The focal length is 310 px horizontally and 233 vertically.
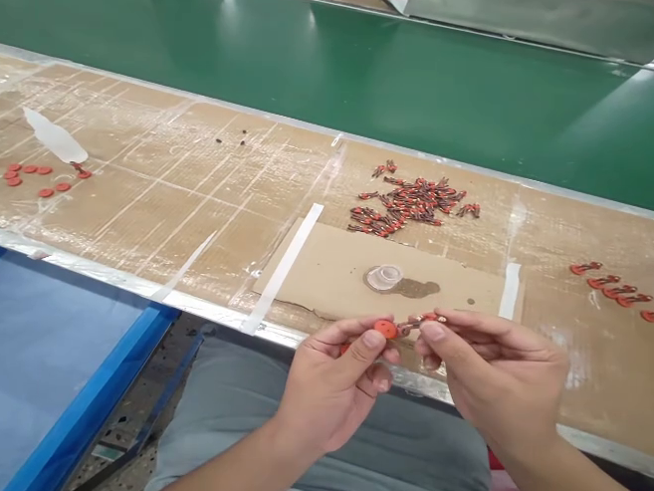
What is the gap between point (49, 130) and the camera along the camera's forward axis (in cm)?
36.6

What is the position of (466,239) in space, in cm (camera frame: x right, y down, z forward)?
(18.8, -1.3, 44.5)

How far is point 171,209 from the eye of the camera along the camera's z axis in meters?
0.403

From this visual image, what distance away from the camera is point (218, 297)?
35.4cm

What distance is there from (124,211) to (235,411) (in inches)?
15.35

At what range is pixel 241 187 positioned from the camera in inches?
17.16

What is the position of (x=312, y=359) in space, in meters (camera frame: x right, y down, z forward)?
(-0.013, 0.122, 0.257)

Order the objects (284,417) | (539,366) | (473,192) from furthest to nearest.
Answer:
1. (473,192)
2. (284,417)
3. (539,366)

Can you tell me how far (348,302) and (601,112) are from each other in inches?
31.85

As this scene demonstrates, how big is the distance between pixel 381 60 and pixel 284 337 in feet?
2.900

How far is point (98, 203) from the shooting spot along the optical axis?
397 millimetres

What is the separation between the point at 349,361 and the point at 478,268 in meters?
0.263

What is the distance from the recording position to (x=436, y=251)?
42.2cm

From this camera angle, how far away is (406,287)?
0.381 m

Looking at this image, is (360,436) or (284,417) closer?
(284,417)

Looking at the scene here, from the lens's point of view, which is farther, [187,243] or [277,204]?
[277,204]

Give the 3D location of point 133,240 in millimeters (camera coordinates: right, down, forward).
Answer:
(-247, -9, 377)

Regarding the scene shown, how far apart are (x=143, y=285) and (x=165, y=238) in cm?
8.0

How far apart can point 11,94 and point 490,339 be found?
2.698 ft

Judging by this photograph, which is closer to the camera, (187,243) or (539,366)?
(539,366)

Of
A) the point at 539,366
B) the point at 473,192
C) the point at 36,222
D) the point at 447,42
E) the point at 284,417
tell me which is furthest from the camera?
the point at 447,42

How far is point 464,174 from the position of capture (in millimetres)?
507

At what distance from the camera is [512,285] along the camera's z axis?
0.412 m
